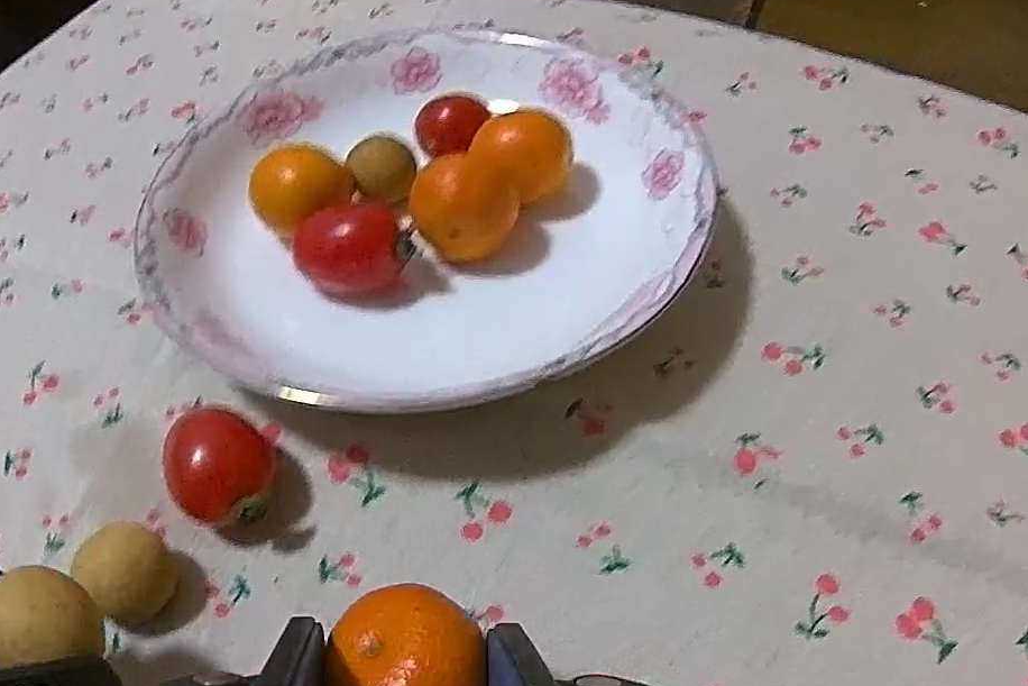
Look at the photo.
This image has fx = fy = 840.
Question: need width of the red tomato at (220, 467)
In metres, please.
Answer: That'd be about 0.034 metres.

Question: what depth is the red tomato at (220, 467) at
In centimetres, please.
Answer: Roughly 21.7 centimetres from the viewpoint.

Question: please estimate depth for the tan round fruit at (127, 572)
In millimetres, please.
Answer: About 208 millimetres.

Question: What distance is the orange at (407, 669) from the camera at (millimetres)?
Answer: I'd say 134 millimetres.

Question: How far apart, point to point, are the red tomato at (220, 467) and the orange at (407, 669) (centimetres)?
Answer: ~10.2 centimetres

